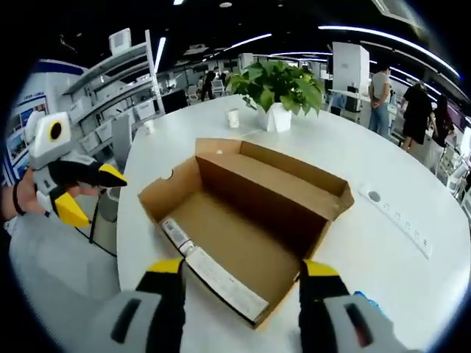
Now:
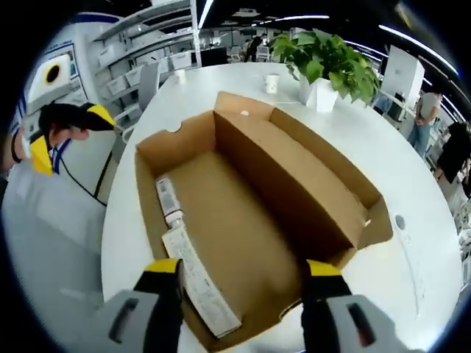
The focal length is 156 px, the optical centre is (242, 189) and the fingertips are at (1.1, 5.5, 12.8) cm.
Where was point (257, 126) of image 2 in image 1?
[233, 160]
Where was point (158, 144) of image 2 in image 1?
[157, 191]
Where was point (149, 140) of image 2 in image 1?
[149, 189]
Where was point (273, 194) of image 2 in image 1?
[260, 209]
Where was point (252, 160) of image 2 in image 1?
[237, 188]
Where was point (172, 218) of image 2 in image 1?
[185, 248]
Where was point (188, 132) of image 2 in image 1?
[178, 177]
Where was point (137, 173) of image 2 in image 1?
[148, 217]
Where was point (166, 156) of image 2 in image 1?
[164, 200]
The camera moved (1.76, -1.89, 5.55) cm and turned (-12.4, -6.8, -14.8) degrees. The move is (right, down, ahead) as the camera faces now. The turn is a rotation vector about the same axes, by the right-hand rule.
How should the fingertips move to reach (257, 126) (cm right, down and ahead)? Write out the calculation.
In image 1: (233, 160)
Lens distortion: small
With the camera's turn undone = (233, 160) rotated by (12.4, 6.8, 14.8) degrees = (264, 124)
Parallax in x = 264 - 257 = 7 px, too small to triangulate
Depth ≈ 25.2 cm
Right of the camera ≈ 2.5 cm
Down from the camera ≈ -10.8 cm
Offset = (right, down, depth) - fingertips = (2.5, -10.8, 25.2) - (1.1, 5.5, 12.8) = (1.4, -16.3, 12.4) cm
Is that point where the fingertips would close? no
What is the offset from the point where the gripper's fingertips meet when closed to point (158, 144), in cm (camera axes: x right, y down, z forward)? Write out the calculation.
In image 1: (157, 191)
Lens distortion: large, but it mostly cancels out here
With the camera's turn undone = (157, 191) rotated by (12.4, 6.8, 14.8) degrees = (184, 139)
Parallax in x = 184 - 158 = 26 px
Pixels from centre = 184 - 242 = -58 px
Depth = (focal length × move right - pixels from centre × move ahead) / parallax = (156 × 1.76 - (-58) × 5.55) / 26 = (274.56 - (-321.9)) / 26 = 596.46 / 26 = 22.9 cm
Right of the camera ≈ -14.2 cm
Down from the camera ≈ -7.7 cm
Offset = (right, down, depth) - fingertips = (-14.2, -7.7, 22.9) - (1.1, 5.5, 12.8) = (-15.3, -13.2, 10.1) cm
Is that point where the fingertips would close? no
